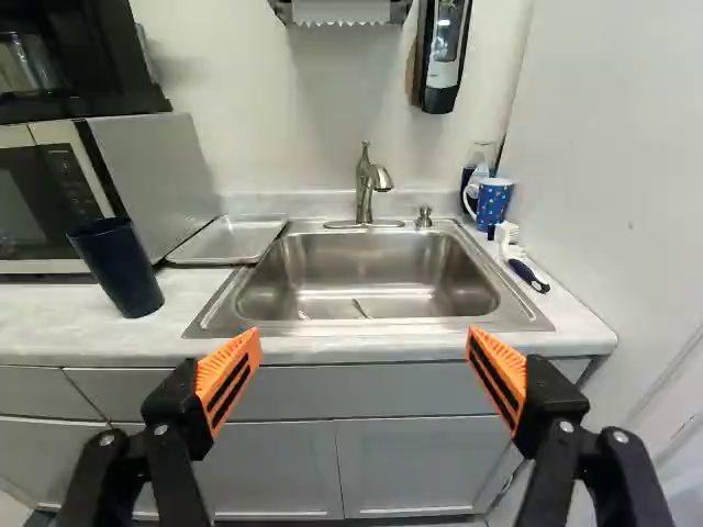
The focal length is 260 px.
Compute the depth of the sink basin in camera coordinates. In centimeters, please. Number only.
87.8
How long is the dark blue cup in centimeters? Number only.
18.1
Depth reading at the shallow metal tray in centimeters? Number only.
76.1
Can you tell me whether the blue dotted mug or the brush is closer to the camera?
brush
Compare the depth of the soap dispenser and the dark blue cup; which is closer to the camera?
dark blue cup
